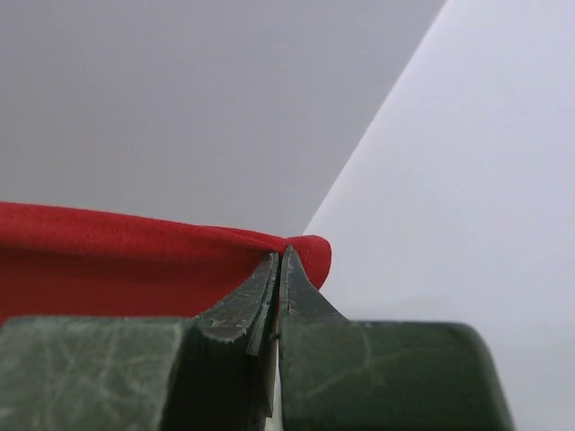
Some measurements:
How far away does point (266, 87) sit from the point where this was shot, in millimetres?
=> around 520 millimetres
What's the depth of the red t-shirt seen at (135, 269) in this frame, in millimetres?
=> around 138 millimetres
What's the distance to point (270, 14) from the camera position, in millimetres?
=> around 457 millimetres
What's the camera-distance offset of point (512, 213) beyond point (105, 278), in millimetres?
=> around 185 millimetres
